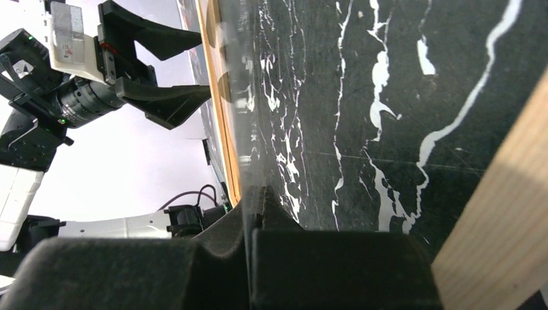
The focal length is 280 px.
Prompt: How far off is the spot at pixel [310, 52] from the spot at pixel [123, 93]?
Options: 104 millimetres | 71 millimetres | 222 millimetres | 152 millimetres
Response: 222 millimetres

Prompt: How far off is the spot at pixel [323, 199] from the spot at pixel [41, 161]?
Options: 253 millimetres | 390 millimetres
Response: 390 millimetres

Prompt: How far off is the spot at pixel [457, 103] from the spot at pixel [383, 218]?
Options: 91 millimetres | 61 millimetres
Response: 61 millimetres

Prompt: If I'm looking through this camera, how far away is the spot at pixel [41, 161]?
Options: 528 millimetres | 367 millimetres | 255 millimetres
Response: 367 millimetres

